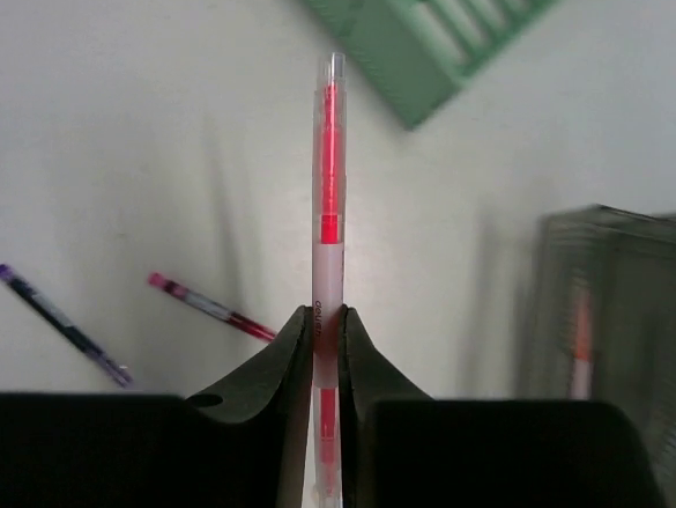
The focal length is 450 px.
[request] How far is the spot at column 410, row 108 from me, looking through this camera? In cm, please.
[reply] 32.3 centimetres or so.
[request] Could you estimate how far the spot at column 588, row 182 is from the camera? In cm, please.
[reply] The camera is 37.2 centimetres from the spot at column 588, row 182.
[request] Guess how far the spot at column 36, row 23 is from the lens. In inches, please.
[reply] That's 12.0 inches.
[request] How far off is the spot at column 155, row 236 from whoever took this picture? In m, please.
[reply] It's roughly 0.314 metres from the lens.
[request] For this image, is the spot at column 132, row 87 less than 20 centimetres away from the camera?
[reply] No
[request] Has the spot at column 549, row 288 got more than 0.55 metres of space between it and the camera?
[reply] No
